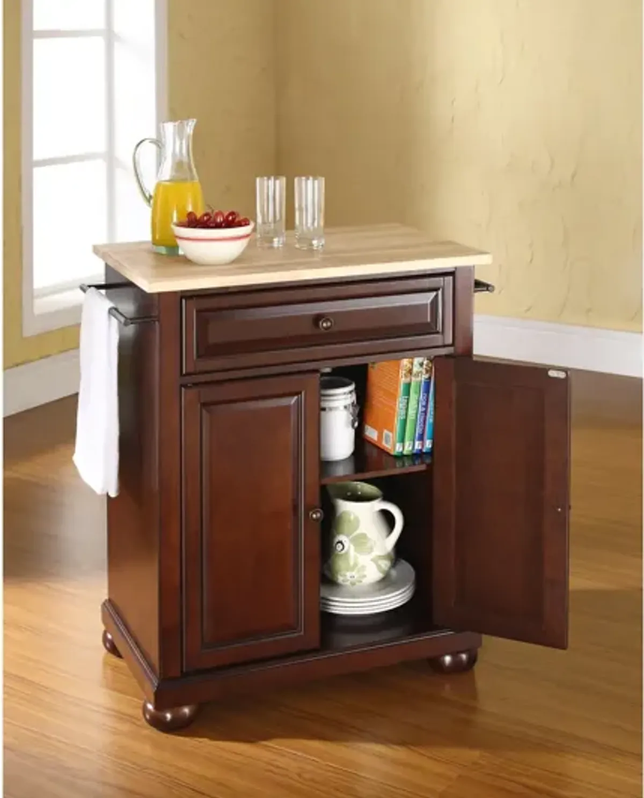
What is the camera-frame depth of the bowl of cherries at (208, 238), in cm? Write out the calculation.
Edges: (172, 229), (254, 225)
Real size across the view ≈ 14.1 cm
Apparent size = √((254 − 172)² + (229 − 225)²) = 82 px
Focal length ≈ 1460 px
Distance from the camera = focal length × real size ÷ apparent size = 1460 × 14.1 ÷ 82 = 251.0 cm
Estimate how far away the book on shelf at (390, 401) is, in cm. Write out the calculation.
Edges: (400, 359), (390, 454)
Real size across the view ≈ 18.1 cm
Apparent size = √((400 − 390)² + (454 − 359)²) = 96 px
Distance from the camera = focal length × real size ÷ apparent size = 1460 × 18.1 ÷ 96 = 275.3 cm
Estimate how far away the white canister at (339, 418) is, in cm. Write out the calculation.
Edges: (338, 376), (338, 461)
Real size across the view ≈ 16.0 cm
Apparent size = 461 − 376 = 85 px
Distance from the camera = focal length × real size ÷ apparent size = 1460 × 16.0 ÷ 85 = 274.8 cm
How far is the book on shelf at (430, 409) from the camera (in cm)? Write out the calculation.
Edges: (433, 365), (427, 454)
Real size across the view ≈ 16.7 cm
Apparent size = √((433 − 427)² + (454 − 365)²) = 89 px
Distance from the camera = focal length × real size ÷ apparent size = 1460 × 16.7 ÷ 89 = 274.0 cm
